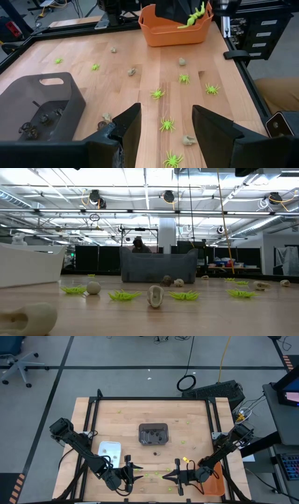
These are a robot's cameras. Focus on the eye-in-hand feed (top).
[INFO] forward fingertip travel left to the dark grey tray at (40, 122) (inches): 7.1
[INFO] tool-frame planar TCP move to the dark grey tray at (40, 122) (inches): 9.8 left, 5.1 down
